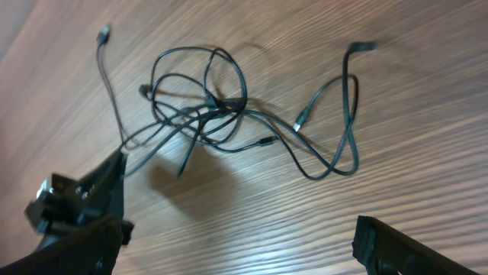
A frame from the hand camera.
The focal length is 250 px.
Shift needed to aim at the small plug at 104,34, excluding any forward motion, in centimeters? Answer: Left: 23.2 centimeters, up: 5.6 centimeters.
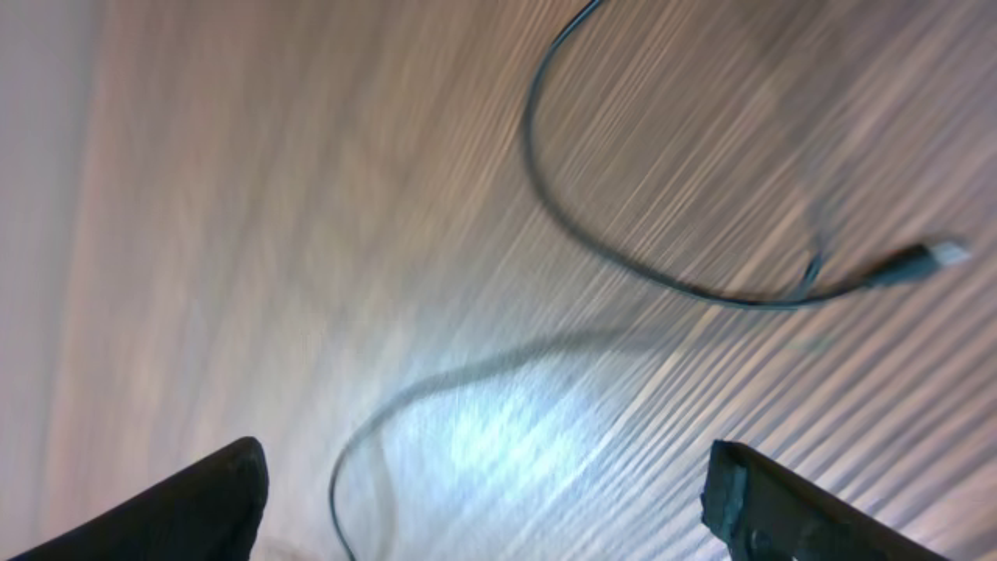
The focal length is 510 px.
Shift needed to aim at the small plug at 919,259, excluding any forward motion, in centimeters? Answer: Right: 15.3 centimeters, up: 0.3 centimeters.
